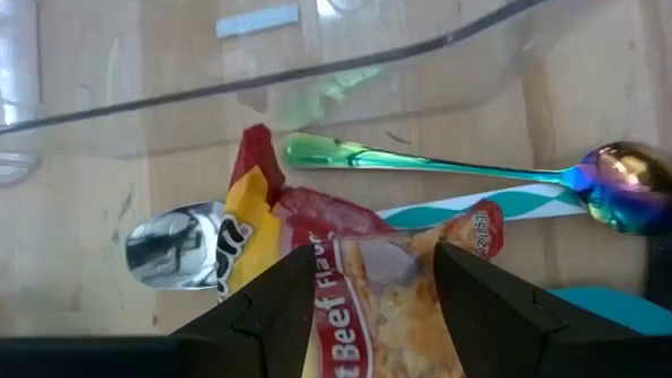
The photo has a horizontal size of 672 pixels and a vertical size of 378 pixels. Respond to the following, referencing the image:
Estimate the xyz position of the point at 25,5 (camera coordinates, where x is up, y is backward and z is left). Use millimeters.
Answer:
(108, -215, 183)

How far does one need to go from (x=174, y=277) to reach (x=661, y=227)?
20.1 centimetres

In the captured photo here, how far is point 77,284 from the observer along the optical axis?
7.74 inches

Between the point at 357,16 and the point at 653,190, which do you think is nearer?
the point at 653,190

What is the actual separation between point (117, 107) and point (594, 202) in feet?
0.755

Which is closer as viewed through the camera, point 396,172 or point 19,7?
point 396,172

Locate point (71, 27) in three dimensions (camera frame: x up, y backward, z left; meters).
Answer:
(0.092, -0.207, 0.151)

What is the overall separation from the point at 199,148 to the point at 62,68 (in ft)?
0.331

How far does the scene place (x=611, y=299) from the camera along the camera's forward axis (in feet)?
0.443

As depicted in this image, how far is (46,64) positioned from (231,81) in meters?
0.118

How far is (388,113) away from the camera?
0.544 ft

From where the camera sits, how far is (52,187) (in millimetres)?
204

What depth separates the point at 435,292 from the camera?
10.5 centimetres

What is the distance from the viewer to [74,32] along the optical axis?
206 mm

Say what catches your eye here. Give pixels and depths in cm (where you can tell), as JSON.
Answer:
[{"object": "rainbow metal spoon", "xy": [606, 187], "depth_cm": 13.6}, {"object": "striped handle", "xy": [459, 204]}]

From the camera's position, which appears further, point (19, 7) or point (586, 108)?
point (19, 7)

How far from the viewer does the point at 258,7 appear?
18.2 centimetres

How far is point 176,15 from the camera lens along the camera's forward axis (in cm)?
19.3
